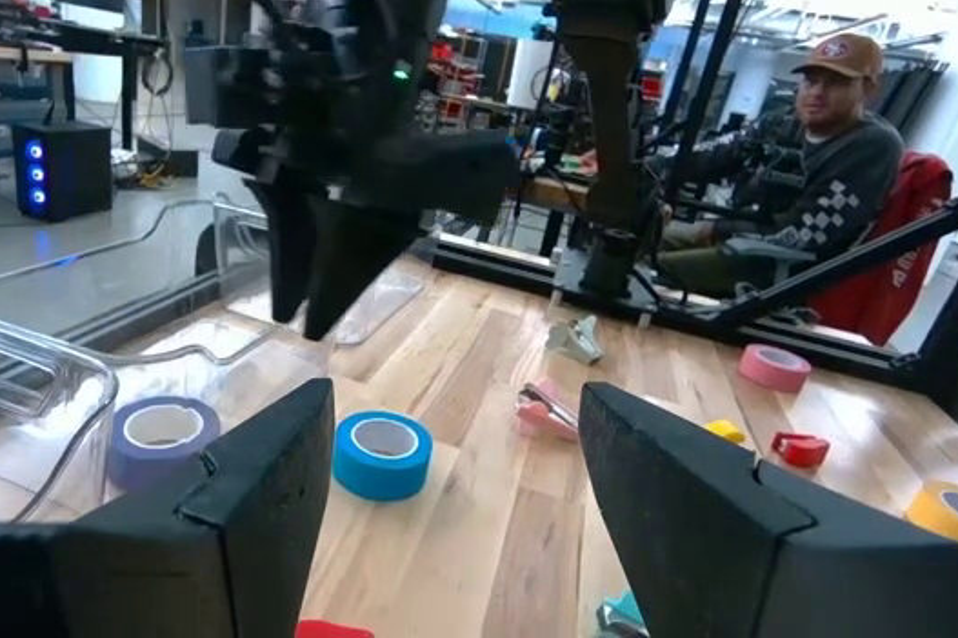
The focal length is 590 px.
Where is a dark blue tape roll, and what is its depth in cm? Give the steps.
Pixel: (139, 462)
Edges: (106, 464), (203, 403)
Apparent size = sqrt((203 - 106)^2 + (464 - 403)^2) = 115 px
Actual size: about 6.3 cm
Distance = focal length * actual size / apparent size = 590 * 6.3 / 115 = 32.3 cm
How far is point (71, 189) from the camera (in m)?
3.396
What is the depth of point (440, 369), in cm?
52.1
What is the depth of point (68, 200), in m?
3.394
